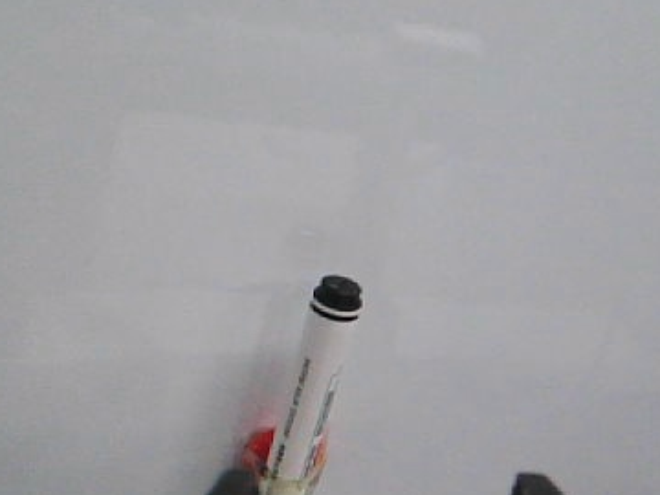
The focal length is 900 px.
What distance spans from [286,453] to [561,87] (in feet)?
0.465

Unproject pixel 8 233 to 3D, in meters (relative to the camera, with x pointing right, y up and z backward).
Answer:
(-0.086, 0.003, -0.250)

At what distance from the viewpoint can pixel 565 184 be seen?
294 mm

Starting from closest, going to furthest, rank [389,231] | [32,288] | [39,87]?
[39,87]
[32,288]
[389,231]

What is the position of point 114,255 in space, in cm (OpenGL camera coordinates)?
(-6.1, -0.2, -26.1)

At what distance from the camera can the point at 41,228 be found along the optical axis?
25.2 centimetres

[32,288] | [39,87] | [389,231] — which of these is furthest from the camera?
[389,231]

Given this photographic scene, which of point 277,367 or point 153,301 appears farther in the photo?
point 277,367

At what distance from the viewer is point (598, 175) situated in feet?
0.971

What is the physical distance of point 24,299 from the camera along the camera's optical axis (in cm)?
25.9

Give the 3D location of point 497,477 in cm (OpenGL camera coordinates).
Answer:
(6.5, -8.9, -34.4)

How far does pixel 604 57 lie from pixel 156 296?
0.154 metres

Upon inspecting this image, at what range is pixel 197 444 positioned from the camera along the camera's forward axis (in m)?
0.299

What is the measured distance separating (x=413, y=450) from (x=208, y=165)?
5.30 inches

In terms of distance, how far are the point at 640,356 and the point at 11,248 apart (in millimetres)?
225

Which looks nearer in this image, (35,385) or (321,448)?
(35,385)

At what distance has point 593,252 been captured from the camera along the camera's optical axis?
30.9cm

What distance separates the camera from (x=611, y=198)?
30.1 cm

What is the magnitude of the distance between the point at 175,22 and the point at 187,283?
0.250 ft

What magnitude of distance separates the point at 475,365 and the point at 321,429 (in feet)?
0.218

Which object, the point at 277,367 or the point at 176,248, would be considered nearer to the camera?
the point at 176,248

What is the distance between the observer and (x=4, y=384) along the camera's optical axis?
0.269m

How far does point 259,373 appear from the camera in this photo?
29.4 cm
